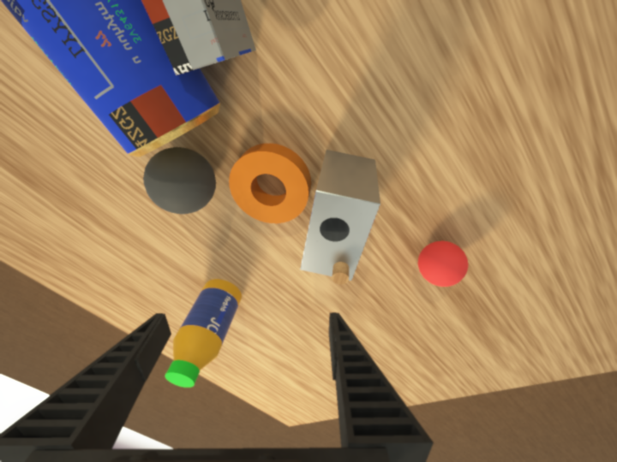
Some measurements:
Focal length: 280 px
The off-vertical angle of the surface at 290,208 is 90°.
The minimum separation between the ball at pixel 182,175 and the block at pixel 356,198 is 88 mm.
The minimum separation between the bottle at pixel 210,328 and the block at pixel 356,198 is 150 mm.
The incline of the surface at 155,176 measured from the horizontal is 35°.
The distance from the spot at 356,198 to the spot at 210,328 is 227 mm.
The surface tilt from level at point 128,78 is 27°.
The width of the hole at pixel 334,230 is 21 mm.
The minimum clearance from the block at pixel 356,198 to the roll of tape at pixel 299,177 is 7 mm.
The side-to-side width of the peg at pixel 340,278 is 13 mm.
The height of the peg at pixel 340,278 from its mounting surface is 12 mm.
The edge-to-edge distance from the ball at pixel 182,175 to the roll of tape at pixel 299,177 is 12 mm.
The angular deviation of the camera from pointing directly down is 38°.
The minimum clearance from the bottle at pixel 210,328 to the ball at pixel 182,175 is 125 mm.
